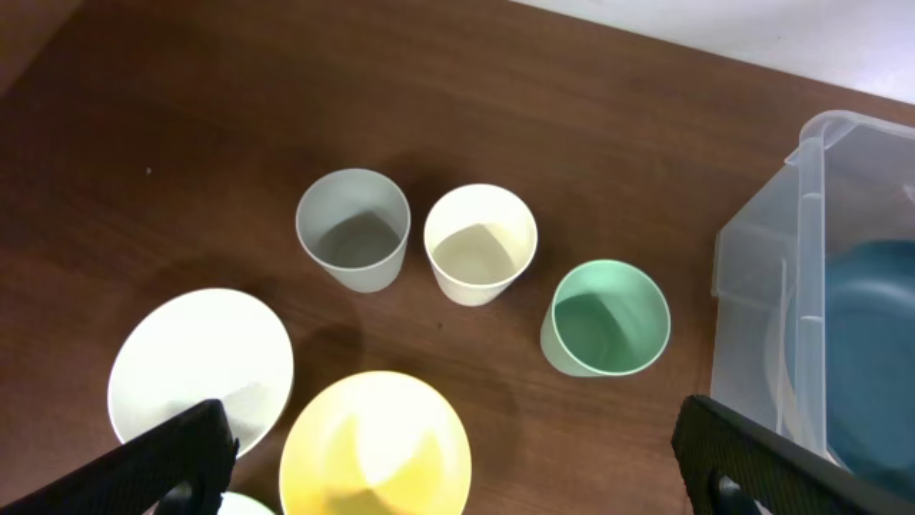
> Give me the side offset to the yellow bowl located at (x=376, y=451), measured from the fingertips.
left by 5.9 cm
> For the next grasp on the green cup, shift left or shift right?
right
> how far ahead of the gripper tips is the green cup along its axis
23.9 cm
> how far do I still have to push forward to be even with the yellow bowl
16.8 cm
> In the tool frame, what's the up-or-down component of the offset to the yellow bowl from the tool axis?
down by 20.0 cm
